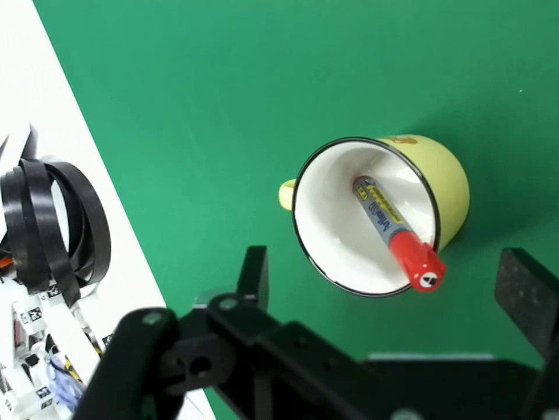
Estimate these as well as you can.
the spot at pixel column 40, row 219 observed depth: 62.3 cm.
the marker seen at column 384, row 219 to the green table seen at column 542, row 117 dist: 11.5 cm.
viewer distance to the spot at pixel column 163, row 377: 10.5 cm.
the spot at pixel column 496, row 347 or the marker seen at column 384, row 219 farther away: The spot at pixel column 496, row 347.
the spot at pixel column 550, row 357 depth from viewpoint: 8.5 cm.
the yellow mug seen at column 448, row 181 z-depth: 25.0 cm.
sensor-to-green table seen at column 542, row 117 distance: 25.2 cm.
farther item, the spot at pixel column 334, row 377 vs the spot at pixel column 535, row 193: The spot at pixel column 535, row 193.
